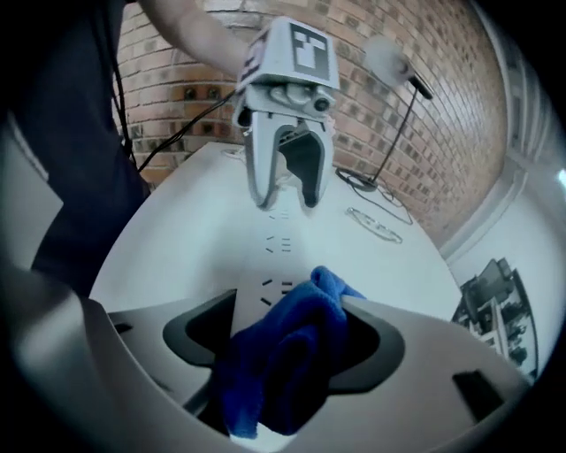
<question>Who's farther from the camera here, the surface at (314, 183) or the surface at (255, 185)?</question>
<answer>the surface at (314, 183)</answer>
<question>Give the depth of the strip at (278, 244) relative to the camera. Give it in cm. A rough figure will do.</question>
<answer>10 cm</answer>
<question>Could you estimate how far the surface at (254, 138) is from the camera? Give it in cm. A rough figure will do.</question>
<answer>11 cm</answer>
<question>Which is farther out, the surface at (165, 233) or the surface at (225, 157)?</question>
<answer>the surface at (225, 157)</answer>
